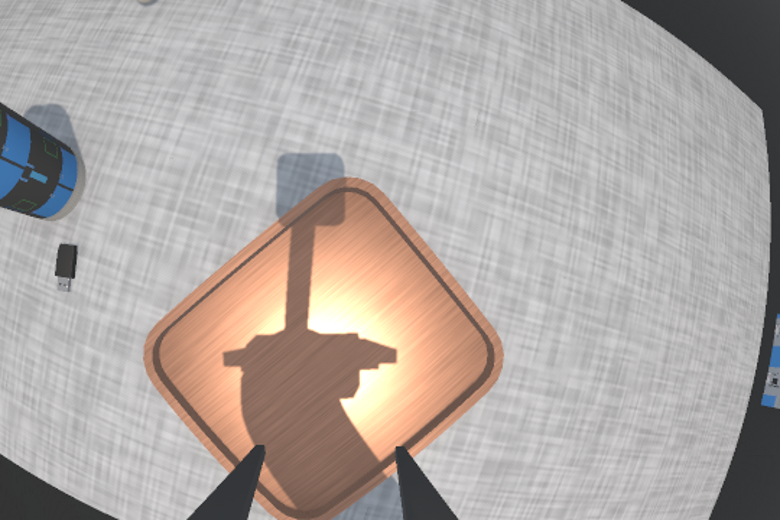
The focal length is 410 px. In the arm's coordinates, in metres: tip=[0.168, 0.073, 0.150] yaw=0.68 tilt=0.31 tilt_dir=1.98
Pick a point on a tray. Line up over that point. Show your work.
Tray: at (325, 351)
Where the gripper would land: (324, 377)
Error right in the picture ≈ 0.001 m
Error up in the picture ≈ 0.020 m
Picture right, in the arm's axes = (cos(yaw), sin(yaw)) = (cos(0.68), sin(0.68)) = (0.778, 0.629)
Picture up, in the arm's axes = (-sin(yaw), cos(yaw)) = (-0.629, 0.778)
Move = error right × picture right + error up × picture up = 0.001 × (0.778, 0.629) + 0.020 × (-0.629, 0.778) = (-0.012, 0.016) m
Target = tip + move = (0.168, 0.073) + (-0.012, 0.016) = (0.156, 0.089) m
Length of the move = √((-0.012)² + 0.016²) = 0.02000 m
Already lined up (within 0.02 m)? 0.02000 ≥ 0.02, so no
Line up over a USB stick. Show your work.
USB stick: at (65, 266)
Where the gripper would land: (324, 377)
Error right in the picture ≈ -0.219 m
Error up in the picture ≈ 0.085 m
Picture right, in the arm's axes = (cos(yaw), sin(yaw)) = (cos(0.68), sin(0.68)) = (0.778, 0.629)
Picture up, in the arm's axes = (-sin(yaw), cos(yaw)) = (-0.629, 0.778)
Move = error right × picture right + error up × picture up = -0.219 × (0.778, 0.629) + 0.085 × (-0.629, 0.778) = (-0.224, -0.072) m
Target = tip + move = (0.168, 0.073) + (-0.224, -0.072) = (-0.056, 0.001) m
Length of the move = √((-0.224)² + (-0.072)²) = 0.235 m
Already lined up (within 0.02 m)? 0.235 ≥ 0.02, so no
